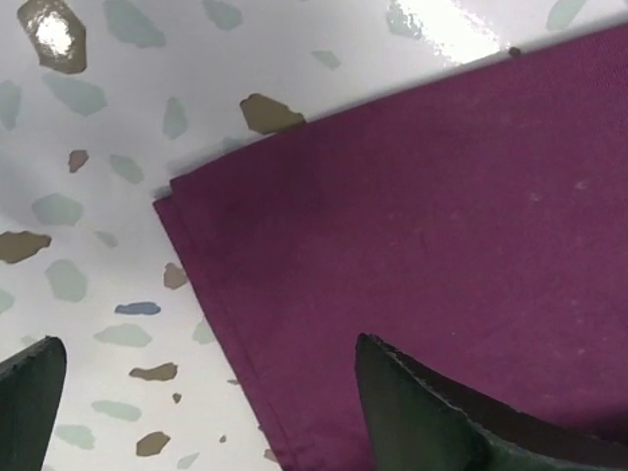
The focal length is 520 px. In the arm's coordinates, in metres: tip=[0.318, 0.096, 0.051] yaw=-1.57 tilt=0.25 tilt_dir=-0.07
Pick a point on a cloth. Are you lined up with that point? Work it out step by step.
Cloth: pixel (464, 218)
Where the gripper would land: (212, 267)
Error right in the image ≈ 0.083 m
Error up in the image ≈ 0.019 m
Image right, in the arm's axes = (cos(yaw), sin(yaw)) = (cos(-1.57), sin(-1.57)) = (0.001, -1.000)
Image up, in the arm's axes = (-sin(yaw), cos(yaw)) = (1.000, 0.001)
Move = error right × image right + error up × image up = 0.083 × (0.001, -1.000) + 0.019 × (1.000, 0.001) = (0.019, -0.083) m
Goal = tip + move = (0.318, 0.096) + (0.019, -0.083) = (0.337, 0.013) m
Distance to move = √(0.019² + (-0.083)²) = 0.085 m
Lined up (within 0.02 m)? 0.085 ≥ 0.02, so no
